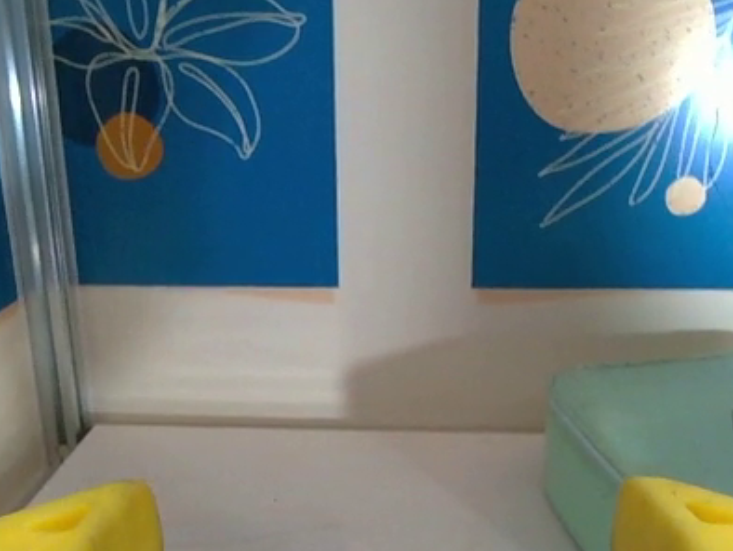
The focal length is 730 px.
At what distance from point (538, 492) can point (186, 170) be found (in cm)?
41.0

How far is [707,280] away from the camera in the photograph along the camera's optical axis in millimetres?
667

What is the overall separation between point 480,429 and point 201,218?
1.105ft

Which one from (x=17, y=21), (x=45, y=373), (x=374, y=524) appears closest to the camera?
(x=374, y=524)

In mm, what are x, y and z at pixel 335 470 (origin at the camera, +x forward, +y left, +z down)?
(629, 26, 165)

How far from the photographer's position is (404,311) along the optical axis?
0.693 metres

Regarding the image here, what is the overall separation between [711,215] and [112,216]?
548mm

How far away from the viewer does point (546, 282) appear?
26.65 inches

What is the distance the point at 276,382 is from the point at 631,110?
41.5 centimetres

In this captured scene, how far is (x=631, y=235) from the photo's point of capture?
66.0cm

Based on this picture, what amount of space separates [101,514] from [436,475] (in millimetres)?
559

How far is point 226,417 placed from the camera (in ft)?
2.413

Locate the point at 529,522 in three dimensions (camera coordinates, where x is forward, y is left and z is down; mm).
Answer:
(554, -122, 184)

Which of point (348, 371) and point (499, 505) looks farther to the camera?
point (348, 371)

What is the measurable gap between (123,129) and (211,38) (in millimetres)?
116

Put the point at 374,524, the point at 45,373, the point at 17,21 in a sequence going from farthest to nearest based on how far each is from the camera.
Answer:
the point at 45,373 → the point at 17,21 → the point at 374,524

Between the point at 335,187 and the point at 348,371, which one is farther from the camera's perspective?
the point at 348,371

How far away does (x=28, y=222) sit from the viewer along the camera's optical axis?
0.652 meters

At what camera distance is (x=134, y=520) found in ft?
0.288

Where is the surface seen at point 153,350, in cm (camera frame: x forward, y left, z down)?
(71.9, 20.8, 7.3)

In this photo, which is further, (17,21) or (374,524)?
(17,21)

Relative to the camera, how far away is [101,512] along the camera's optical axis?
3.26 inches

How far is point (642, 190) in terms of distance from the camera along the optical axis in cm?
64.7
